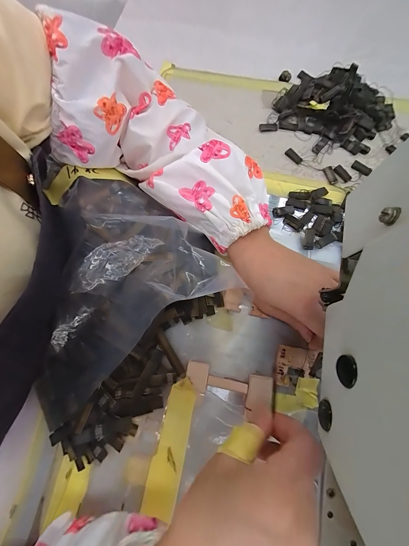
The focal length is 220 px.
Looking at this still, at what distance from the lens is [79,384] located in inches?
7.82

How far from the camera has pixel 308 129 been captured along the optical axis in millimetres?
292

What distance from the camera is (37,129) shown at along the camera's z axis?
6.85 inches

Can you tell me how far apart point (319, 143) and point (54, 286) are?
351mm

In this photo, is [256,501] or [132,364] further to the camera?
[132,364]

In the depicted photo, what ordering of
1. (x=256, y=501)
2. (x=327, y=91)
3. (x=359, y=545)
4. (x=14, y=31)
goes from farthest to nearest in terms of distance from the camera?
(x=327, y=91), (x=359, y=545), (x=14, y=31), (x=256, y=501)

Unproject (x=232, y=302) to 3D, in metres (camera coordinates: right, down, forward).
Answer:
(0.029, 0.031, 0.231)

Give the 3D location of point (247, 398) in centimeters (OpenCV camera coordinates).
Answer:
(4.0, 11.6, 20.3)

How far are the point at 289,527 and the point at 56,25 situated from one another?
333 mm

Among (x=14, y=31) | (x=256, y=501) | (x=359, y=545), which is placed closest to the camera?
(x=256, y=501)

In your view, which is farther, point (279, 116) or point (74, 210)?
point (279, 116)

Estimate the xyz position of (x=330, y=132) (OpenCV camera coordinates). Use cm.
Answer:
(16.6, -18.5, 28.8)

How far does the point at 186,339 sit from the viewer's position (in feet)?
0.73

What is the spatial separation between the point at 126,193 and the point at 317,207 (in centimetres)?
21.9

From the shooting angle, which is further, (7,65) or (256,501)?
(7,65)

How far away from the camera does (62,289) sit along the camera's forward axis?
0.686ft

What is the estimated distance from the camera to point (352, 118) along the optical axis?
27.9 centimetres

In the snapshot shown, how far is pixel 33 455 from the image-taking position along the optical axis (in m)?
0.20

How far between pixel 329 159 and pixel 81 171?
292mm

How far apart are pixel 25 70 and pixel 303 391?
1.110 feet

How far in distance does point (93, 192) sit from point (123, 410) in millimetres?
207

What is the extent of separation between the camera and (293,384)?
216 millimetres

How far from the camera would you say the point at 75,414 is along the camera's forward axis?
0.19 metres
